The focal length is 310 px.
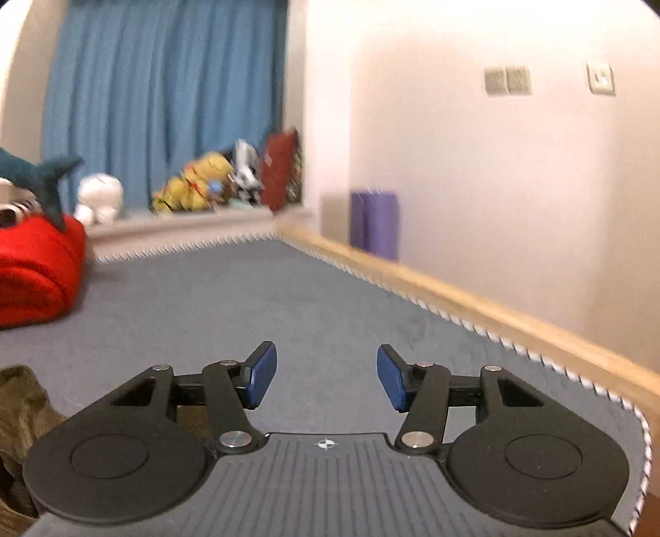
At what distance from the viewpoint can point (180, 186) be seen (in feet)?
4.368

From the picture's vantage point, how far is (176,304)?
70.4 centimetres

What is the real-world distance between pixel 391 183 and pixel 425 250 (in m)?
0.336

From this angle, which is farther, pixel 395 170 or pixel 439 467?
pixel 395 170

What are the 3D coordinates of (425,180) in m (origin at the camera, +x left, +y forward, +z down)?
(-0.385, 1.129, -0.392)

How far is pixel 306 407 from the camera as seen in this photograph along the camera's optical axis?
1.294 ft

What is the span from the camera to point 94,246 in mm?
1021

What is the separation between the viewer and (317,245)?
1.126 m

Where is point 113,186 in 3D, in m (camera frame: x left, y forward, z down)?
(0.938, 1.054, -0.403)

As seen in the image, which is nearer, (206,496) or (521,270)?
(206,496)

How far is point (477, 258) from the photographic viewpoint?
3.287ft

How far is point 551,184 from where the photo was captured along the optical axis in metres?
0.703

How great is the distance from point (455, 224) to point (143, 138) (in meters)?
1.808

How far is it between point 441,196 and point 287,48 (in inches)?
48.56

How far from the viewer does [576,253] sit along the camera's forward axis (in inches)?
26.83

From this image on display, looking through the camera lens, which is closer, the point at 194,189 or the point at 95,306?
the point at 95,306

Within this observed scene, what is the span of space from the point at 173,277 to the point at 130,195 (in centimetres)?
112.8
